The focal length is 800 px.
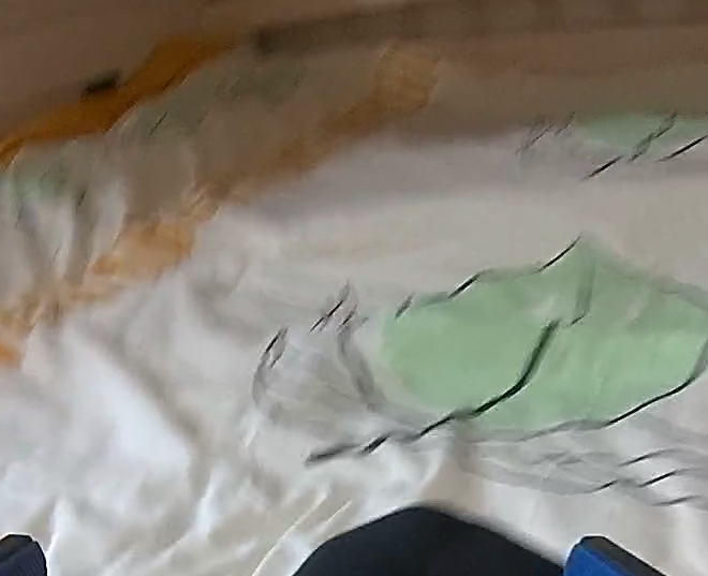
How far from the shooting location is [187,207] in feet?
2.641

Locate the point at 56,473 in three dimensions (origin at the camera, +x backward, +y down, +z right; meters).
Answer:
(-0.392, 0.096, -0.156)

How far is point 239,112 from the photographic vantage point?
105.2 cm

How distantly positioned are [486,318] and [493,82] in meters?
0.688

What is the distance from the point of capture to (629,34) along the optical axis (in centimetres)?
108.0

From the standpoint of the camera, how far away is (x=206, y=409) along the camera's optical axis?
422 mm

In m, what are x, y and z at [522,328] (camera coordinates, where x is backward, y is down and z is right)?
(-0.461, 0.023, 0.099)

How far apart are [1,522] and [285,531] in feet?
0.474

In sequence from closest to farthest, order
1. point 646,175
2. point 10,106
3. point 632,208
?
point 632,208 < point 646,175 < point 10,106

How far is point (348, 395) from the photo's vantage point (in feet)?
1.382

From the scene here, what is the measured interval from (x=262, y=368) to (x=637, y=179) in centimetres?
36.6

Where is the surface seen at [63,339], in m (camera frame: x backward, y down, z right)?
(-0.550, 0.035, -0.209)

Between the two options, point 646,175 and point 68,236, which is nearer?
point 646,175

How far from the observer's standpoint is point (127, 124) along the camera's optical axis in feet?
3.477

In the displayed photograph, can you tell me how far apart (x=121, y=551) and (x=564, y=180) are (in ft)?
1.550

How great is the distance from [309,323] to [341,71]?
2.529 ft

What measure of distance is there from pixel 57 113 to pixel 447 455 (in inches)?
36.08

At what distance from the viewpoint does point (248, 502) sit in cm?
34.4

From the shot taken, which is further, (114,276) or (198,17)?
(198,17)

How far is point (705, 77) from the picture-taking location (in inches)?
36.03

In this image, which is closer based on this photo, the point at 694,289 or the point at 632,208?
the point at 694,289

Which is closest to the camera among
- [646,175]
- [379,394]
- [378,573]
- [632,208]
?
[378,573]

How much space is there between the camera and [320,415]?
1.327 ft
